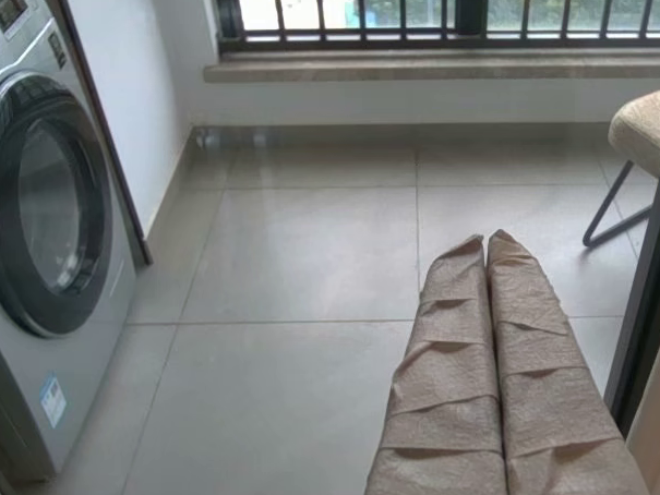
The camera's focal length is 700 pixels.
Estimate how far from the lens point column 275, row 446 is. I need it in feet.
=> 4.1
Which is closer: point column 287, row 381, point column 273, row 245?
=> point column 287, row 381
is the camera less than 8 feet away from point column 387, row 348
(Y/N)
=> Y
For this photo, is point column 239, row 291 or point column 64, row 194 closer to the camera?
=> point column 64, row 194
What is the depth value of point column 194, row 304 in feet?
=> 4.9
